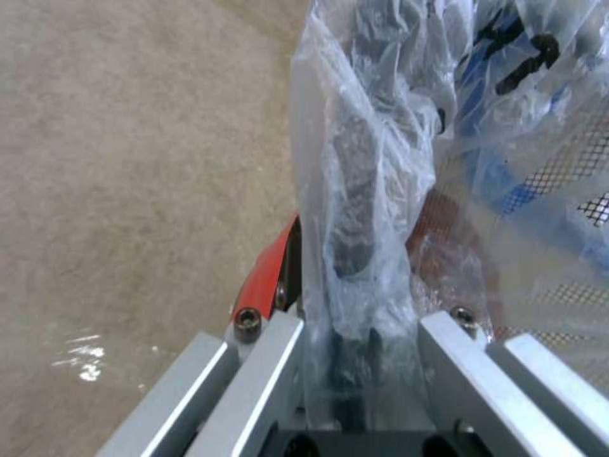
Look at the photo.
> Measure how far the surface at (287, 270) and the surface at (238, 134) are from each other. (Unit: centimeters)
approx 50.1 centimeters
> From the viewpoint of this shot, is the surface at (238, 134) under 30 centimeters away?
no
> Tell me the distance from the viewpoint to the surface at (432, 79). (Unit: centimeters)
I'd say 10.8 centimeters.
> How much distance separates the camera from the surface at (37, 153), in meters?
0.416 meters or so.
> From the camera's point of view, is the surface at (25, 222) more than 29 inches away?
no
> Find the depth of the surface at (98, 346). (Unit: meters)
0.360 meters.
